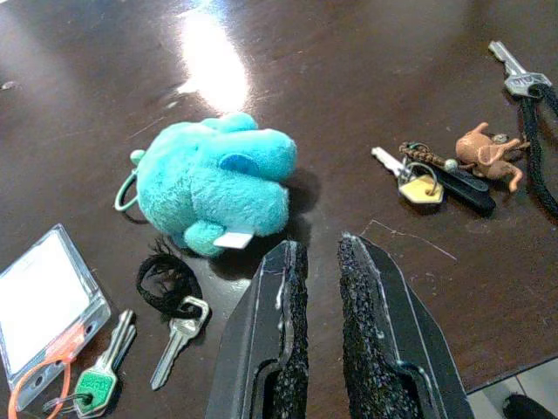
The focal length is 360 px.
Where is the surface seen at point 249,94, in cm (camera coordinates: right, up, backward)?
(-2.5, 8.8, -27.7)

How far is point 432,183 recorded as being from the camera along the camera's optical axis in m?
0.185

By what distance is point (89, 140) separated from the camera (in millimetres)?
289

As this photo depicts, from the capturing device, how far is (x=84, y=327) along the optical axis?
0.192 metres

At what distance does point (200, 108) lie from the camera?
280mm

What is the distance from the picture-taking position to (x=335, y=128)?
0.781ft

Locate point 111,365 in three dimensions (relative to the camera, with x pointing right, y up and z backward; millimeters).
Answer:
(-87, -80, -180)

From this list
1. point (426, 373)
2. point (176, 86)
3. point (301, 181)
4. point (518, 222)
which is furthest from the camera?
point (176, 86)

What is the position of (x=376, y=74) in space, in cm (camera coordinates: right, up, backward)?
(6.8, 9.6, -25.4)

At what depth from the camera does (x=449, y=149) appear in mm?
200

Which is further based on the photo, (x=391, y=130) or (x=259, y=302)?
(x=391, y=130)

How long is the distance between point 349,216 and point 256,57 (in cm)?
17.8

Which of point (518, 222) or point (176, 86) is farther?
point (176, 86)

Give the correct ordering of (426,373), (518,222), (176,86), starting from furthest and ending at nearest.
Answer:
1. (176,86)
2. (518,222)
3. (426,373)

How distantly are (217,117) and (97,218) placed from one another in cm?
11.1

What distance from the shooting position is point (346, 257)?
10.0cm

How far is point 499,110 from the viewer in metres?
0.203

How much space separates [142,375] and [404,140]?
0.638 feet

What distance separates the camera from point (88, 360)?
187mm

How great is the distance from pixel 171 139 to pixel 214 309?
0.321 feet

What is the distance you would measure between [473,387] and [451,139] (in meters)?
0.129

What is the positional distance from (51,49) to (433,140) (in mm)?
464

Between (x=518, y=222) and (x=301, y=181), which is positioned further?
(x=301, y=181)
